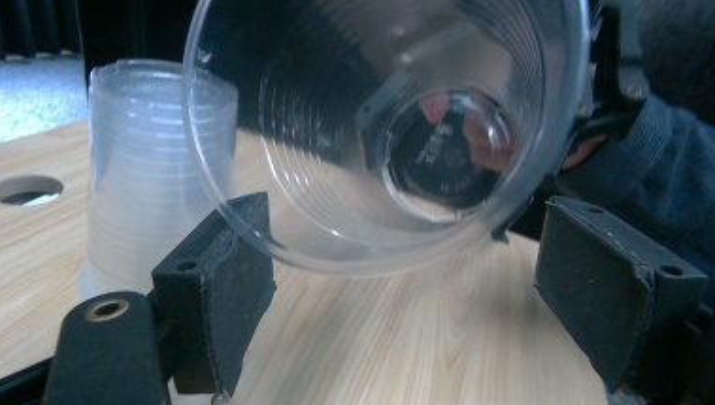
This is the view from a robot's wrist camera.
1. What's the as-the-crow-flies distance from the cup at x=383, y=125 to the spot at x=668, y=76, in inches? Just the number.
47.3
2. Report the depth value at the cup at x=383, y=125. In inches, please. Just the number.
6.2
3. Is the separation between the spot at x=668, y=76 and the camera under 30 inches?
no
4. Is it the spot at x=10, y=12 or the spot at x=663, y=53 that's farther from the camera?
spot at x=10, y=12
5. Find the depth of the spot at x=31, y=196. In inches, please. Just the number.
14.2
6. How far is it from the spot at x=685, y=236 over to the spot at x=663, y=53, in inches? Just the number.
38.8
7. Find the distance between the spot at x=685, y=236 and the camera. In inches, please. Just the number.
10.8
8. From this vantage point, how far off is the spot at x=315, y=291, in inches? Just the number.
13.5
